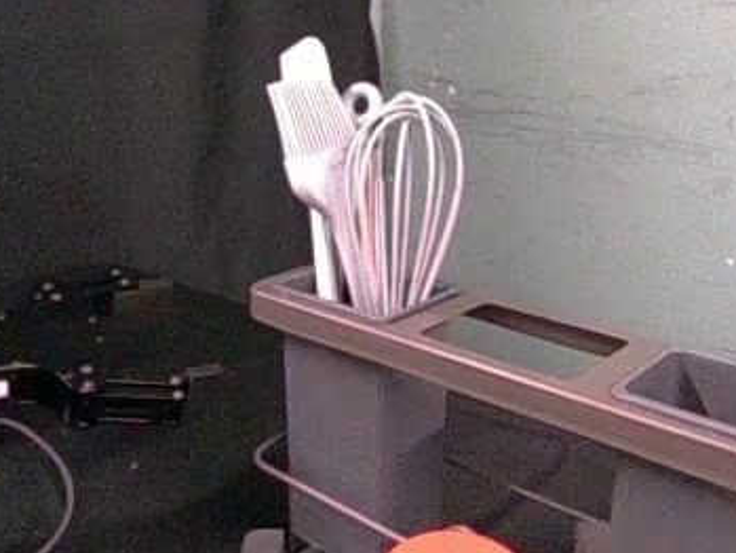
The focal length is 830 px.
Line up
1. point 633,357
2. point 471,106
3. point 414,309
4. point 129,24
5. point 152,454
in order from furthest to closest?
point 471,106
point 129,24
point 152,454
point 414,309
point 633,357

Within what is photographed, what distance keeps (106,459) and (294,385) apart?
222 millimetres

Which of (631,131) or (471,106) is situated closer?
(631,131)

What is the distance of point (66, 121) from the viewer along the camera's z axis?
2.707 ft

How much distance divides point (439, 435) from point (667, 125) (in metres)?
0.533

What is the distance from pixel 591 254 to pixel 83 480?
1.824 ft

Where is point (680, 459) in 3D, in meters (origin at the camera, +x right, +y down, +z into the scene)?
(0.088, 0.051, 0.235)

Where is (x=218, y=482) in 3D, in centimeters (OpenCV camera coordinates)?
(-8.9, 12.2, 49.7)

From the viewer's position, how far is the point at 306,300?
330mm

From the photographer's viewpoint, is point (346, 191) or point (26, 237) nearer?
point (346, 191)

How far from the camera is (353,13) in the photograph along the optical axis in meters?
0.911

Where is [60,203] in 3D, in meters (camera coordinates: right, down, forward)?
(-0.314, -0.075, 0.845)

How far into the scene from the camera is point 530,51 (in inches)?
33.08

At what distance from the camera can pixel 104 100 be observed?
2.747 ft

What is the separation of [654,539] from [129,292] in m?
0.310

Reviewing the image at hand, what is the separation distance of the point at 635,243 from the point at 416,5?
354 mm

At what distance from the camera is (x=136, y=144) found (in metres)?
0.867

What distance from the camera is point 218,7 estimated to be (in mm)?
866

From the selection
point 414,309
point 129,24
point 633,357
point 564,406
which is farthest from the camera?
point 129,24

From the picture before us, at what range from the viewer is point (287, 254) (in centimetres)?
98.9

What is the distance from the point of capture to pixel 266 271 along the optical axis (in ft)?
3.228

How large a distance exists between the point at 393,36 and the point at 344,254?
0.662 m

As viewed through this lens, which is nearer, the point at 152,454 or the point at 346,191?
the point at 346,191
